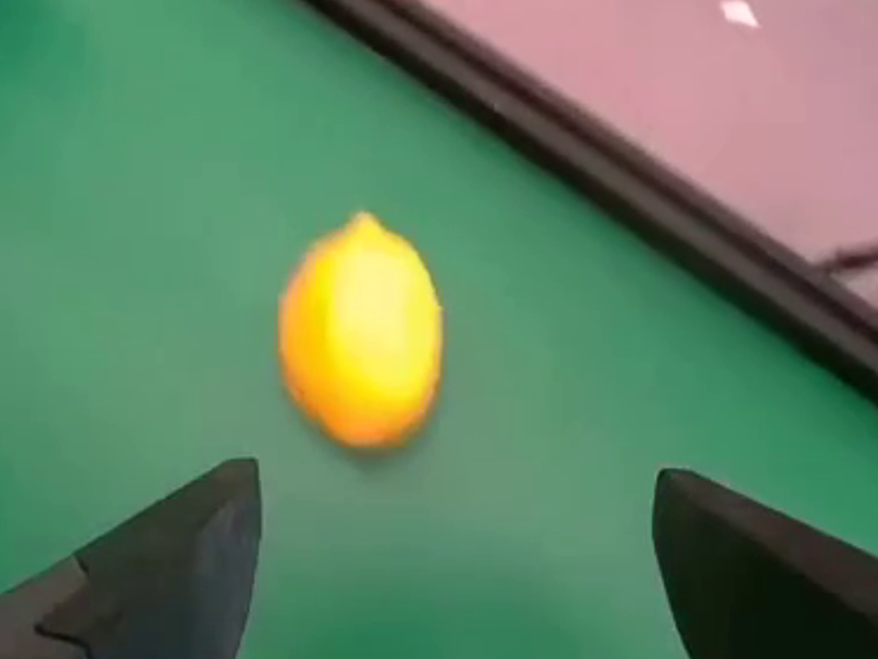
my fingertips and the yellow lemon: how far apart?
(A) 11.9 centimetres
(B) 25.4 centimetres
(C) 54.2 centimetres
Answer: (A) 11.9 centimetres
